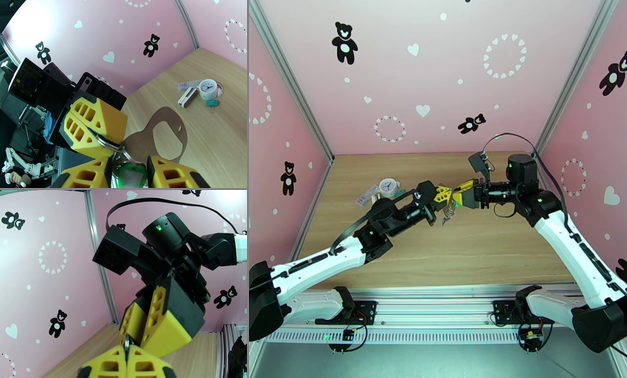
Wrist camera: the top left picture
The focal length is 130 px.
> tool tip to the key at x=130, y=176, distance please
(Unit: m) Leave out the unit.
0.013
